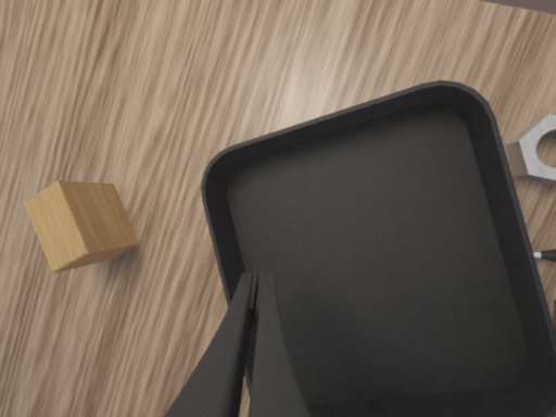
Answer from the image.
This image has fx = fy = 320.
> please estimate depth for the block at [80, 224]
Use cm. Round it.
approximately 21 cm
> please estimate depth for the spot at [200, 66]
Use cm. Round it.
approximately 23 cm
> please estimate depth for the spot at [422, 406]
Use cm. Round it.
approximately 19 cm
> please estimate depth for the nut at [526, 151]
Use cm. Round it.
approximately 17 cm
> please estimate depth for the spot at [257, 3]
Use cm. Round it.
approximately 22 cm
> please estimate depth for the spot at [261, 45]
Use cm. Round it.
approximately 22 cm
